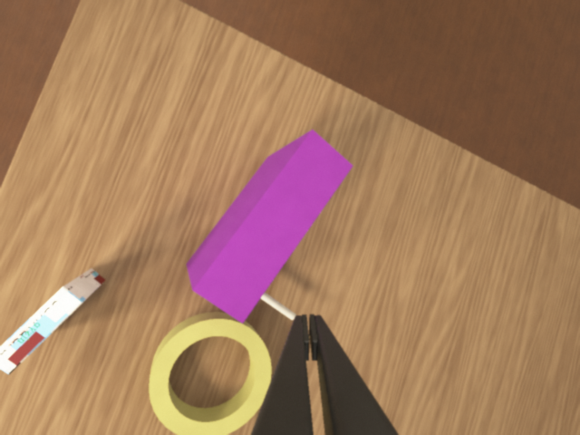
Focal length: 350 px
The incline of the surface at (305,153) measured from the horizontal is 0°.
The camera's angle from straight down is 18°.
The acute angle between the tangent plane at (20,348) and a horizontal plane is 0°.
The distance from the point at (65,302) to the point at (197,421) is 162 millimetres.
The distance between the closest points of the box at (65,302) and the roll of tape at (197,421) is 73 millimetres.
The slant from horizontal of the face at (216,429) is 0°.
